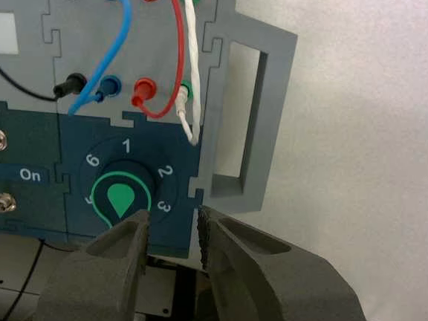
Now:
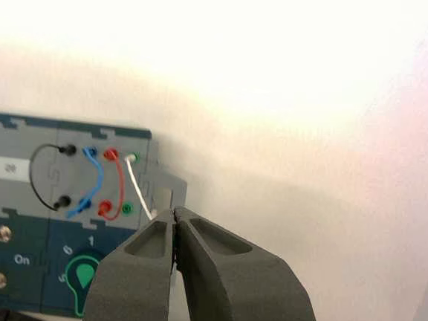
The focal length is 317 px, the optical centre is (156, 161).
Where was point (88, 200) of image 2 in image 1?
[111, 81]
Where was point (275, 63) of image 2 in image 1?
out of view
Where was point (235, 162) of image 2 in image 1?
[370, 0]
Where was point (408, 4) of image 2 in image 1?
out of view
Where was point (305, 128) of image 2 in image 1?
out of view
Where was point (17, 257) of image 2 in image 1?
[23, 172]
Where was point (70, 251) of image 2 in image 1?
[96, 162]
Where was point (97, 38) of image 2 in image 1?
out of view
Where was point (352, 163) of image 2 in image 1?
out of view
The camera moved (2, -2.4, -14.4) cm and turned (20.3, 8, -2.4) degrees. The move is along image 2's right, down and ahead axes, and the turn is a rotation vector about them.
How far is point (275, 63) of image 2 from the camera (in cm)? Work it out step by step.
In image 1: out of view, so can't triangulate
Estimated depth: about 42.7 cm
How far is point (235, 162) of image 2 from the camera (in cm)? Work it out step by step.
In image 1: (370, 0)
Lens distortion: small
With the camera's turn undone = (370, 0) rotated by (-20.3, -8, 2.4) degrees = (298, 137)
Shift in x = 298 - 235 = 63 px
Pixels from centre = 298 - 156 = 142 px
Depth = (focal length * move right - pixels from centre * move ahead) / shift = (317 * 2 - 142 * (-14.4)) / 63 = (634 - (-2044.8)) / 63 = 2678.8 / 63 = 42.5 cm
